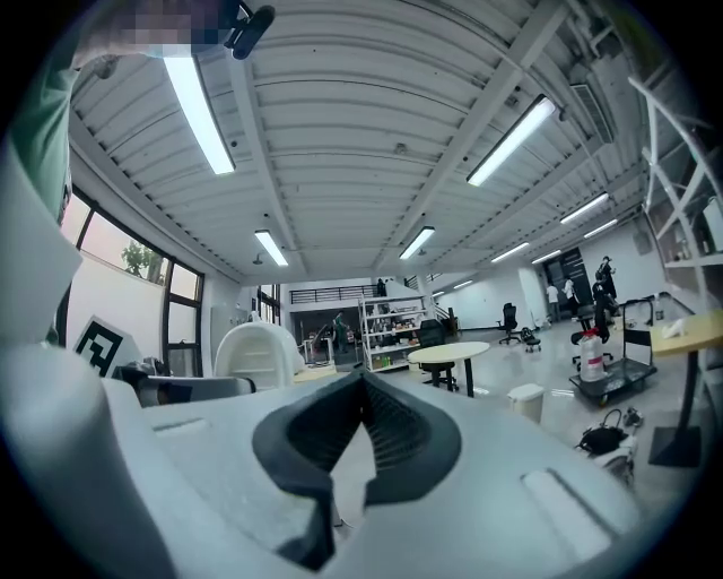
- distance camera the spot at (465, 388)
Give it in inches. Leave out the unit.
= 84
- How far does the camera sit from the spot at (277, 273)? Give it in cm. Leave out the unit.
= 429
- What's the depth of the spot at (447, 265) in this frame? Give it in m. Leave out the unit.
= 5.28
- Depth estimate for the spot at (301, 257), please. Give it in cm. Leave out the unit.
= 343
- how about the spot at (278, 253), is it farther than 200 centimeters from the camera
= Yes.
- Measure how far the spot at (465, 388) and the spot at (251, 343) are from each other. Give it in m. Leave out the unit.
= 2.95
